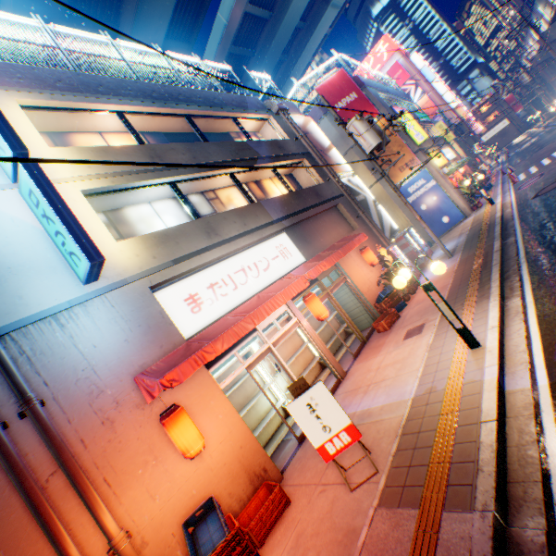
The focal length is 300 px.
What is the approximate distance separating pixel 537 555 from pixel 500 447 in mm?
1268

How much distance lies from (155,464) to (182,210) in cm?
759

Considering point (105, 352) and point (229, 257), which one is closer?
point (105, 352)

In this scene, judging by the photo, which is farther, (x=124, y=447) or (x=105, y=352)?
(x=105, y=352)

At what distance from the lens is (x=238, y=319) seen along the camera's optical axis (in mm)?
7329

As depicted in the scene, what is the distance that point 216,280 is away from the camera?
8.66 meters

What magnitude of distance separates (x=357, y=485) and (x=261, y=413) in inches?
185

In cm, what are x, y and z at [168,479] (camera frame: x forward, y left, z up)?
(557, 202, -372)

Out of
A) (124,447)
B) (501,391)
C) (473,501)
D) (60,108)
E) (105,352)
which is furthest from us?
(60,108)

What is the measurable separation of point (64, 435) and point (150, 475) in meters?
1.62

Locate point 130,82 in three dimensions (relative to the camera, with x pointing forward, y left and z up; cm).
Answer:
(1045, 525, 698)

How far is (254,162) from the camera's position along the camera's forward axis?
41.2 feet

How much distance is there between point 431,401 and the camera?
5648mm

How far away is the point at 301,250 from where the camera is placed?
1189cm

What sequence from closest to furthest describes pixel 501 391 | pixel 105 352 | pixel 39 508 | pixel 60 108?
1. pixel 39 508
2. pixel 501 391
3. pixel 105 352
4. pixel 60 108

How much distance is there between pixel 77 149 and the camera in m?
7.83

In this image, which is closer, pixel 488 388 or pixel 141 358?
pixel 488 388

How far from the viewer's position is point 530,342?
18.2 ft

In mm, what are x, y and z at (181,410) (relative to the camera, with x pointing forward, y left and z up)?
(5577, 1792, -2451)

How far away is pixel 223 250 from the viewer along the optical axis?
909cm

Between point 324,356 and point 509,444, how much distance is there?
581 centimetres

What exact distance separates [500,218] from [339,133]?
11709mm

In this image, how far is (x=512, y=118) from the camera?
231 ft
